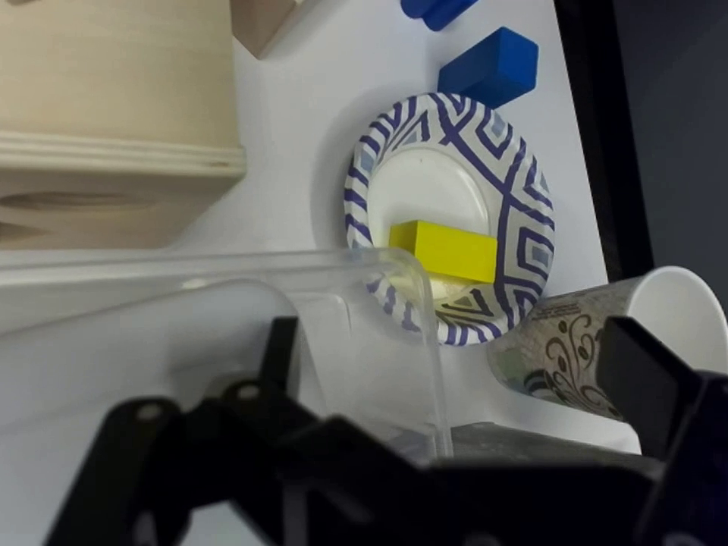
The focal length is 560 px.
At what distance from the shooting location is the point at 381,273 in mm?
222

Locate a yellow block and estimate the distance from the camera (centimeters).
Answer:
[455, 254], 33.0 centimeters

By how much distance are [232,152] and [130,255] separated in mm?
142

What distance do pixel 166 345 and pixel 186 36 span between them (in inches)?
3.59

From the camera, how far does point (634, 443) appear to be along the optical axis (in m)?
0.429

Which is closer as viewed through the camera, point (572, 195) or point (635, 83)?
point (572, 195)

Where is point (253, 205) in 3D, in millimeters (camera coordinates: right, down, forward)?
(-61, -37, 304)

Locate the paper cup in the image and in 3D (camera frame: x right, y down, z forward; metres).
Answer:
(557,341), at (0.108, 0.038, 0.314)

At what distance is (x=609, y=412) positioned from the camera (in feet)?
0.974

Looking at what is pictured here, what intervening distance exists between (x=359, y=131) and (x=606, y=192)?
1496mm

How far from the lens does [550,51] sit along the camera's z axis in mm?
435

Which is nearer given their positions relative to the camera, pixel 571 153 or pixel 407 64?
pixel 407 64

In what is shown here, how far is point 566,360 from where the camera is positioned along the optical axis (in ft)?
1.009

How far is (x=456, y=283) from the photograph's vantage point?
35.8 centimetres

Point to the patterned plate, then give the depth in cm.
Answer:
(531, 204), 36.5 cm

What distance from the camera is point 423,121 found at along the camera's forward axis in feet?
1.099

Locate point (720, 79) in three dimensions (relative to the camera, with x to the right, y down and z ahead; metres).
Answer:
(0.856, -0.467, 1.378)

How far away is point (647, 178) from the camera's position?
1.563 meters

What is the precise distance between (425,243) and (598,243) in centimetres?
18.7
